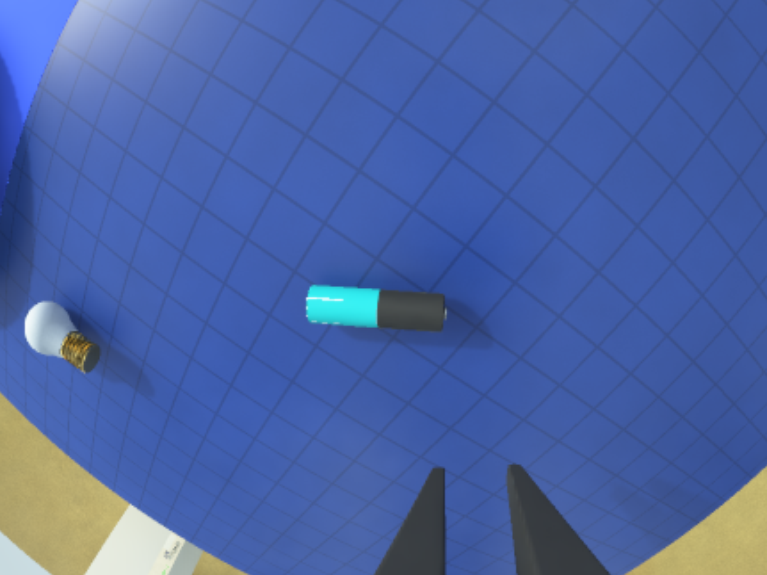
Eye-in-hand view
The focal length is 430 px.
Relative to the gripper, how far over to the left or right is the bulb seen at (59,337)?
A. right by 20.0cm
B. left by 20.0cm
B.
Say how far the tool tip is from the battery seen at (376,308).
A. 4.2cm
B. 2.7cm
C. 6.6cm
C.
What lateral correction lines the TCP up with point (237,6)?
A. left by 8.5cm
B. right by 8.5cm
A.
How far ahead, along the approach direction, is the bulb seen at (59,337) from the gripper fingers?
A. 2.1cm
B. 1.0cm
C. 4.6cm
C.
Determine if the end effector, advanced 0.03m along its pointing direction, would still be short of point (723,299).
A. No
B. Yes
B.
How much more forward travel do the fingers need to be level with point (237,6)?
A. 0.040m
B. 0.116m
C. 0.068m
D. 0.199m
C.
